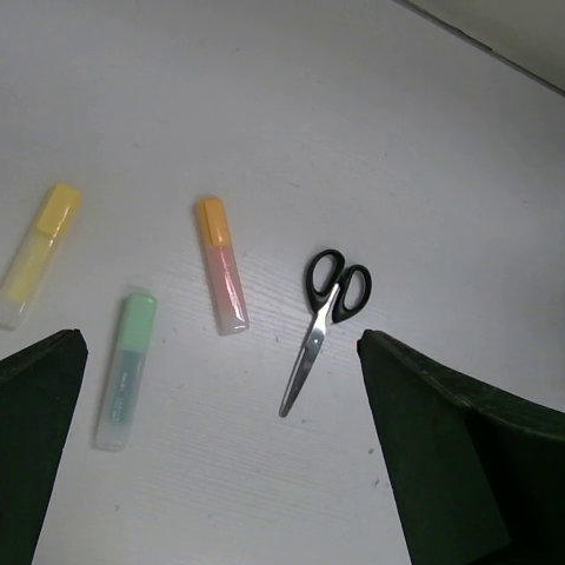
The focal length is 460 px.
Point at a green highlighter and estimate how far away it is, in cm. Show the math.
Location: (117, 411)
Opposite edges: (109, 450), (143, 293)
Apparent size = √((143 - 109)² + (450 - 293)²) = 161 px
Physical size ≈ 12.0 cm
Depth = focal length × physical size / apparent size = 460 × 12.0 / 161 = 34.3 cm
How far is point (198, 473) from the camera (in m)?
0.359
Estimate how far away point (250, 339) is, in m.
0.393
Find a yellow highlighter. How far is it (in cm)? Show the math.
Location: (54, 218)
Opposite edges: (0, 325), (70, 186)
Apparent size = √((70 - 0)² + (325 - 186)²) = 156 px
Physical size ≈ 11.9 cm
Depth = focal length × physical size / apparent size = 460 × 11.9 / 156 = 35.1 cm
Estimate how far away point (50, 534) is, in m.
0.320
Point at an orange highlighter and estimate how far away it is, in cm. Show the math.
Location: (230, 305)
Opposite edges: (208, 197), (235, 332)
Apparent size = √((235 - 208)² + (332 - 197)²) = 138 px
Physical size ≈ 11.7 cm
Depth = focal length × physical size / apparent size = 460 × 11.7 / 138 = 39.0 cm
